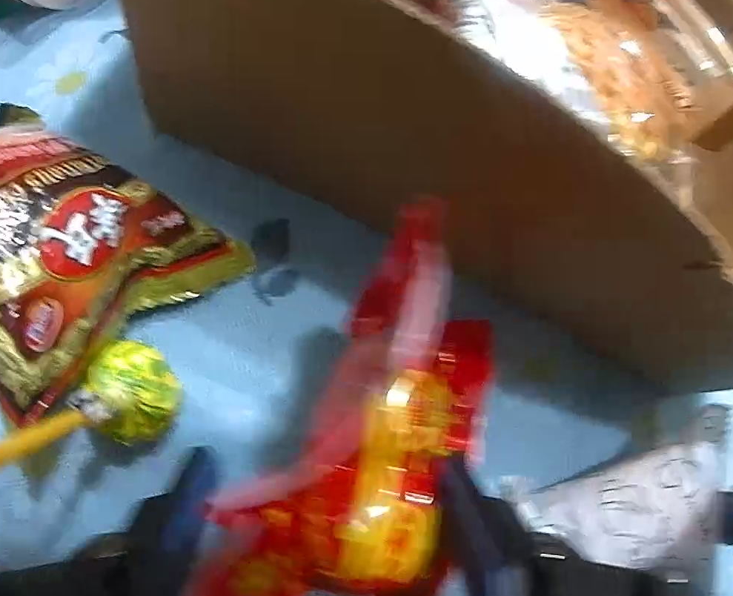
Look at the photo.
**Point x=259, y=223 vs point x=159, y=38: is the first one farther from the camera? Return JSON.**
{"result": true}

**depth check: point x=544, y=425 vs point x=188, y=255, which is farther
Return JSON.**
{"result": "point x=544, y=425"}

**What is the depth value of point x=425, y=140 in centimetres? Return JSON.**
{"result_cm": 9.1}

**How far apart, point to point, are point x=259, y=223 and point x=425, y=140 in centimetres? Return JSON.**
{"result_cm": 6.6}

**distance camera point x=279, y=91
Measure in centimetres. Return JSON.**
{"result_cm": 9.7}

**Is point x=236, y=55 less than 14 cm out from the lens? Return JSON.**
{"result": true}

